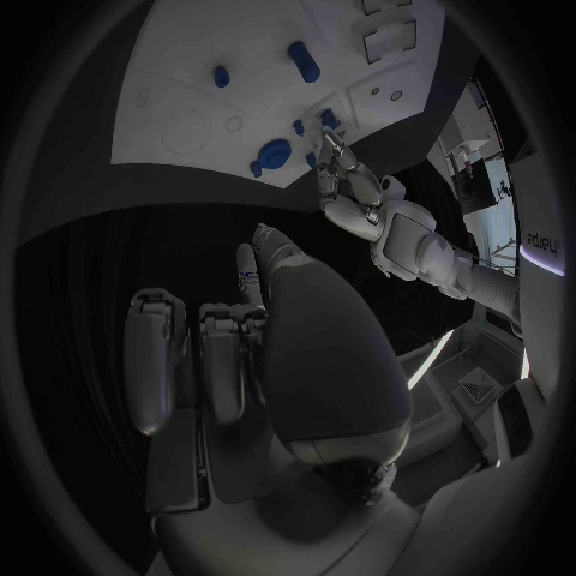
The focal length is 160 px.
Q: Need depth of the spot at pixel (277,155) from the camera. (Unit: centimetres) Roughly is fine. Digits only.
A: 25
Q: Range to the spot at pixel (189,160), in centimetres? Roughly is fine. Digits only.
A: 19
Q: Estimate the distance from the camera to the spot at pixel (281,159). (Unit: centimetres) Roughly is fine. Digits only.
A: 26
